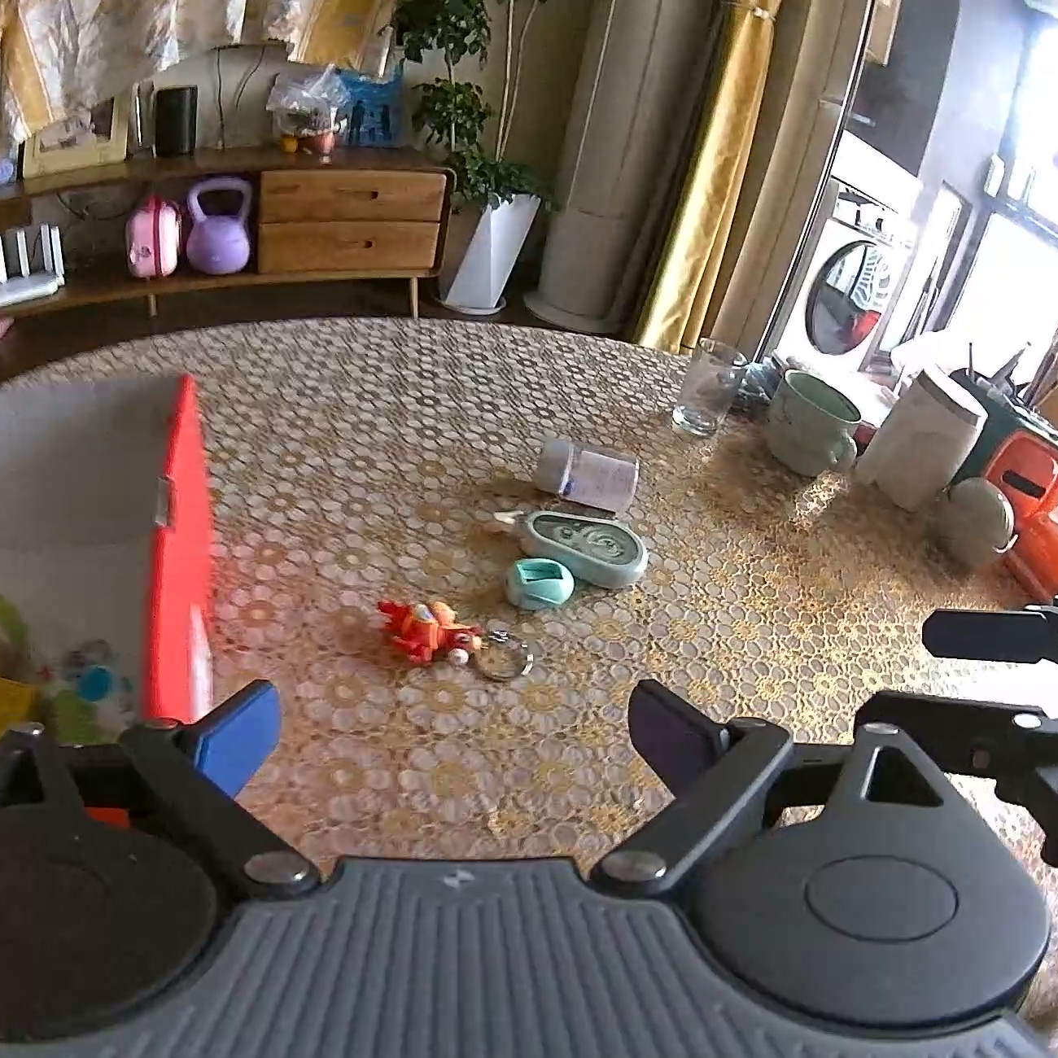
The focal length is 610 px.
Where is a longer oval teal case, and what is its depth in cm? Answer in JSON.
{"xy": [589, 546], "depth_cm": 37.0}
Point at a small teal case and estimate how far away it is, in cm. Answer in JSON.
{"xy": [538, 583], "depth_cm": 32.9}
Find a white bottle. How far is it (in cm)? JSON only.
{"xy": [589, 477], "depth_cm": 39.5}
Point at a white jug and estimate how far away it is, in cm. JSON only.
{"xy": [923, 444], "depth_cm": 45.9}
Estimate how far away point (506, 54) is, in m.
1.324
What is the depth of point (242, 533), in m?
0.352
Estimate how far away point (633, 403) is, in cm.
54.6
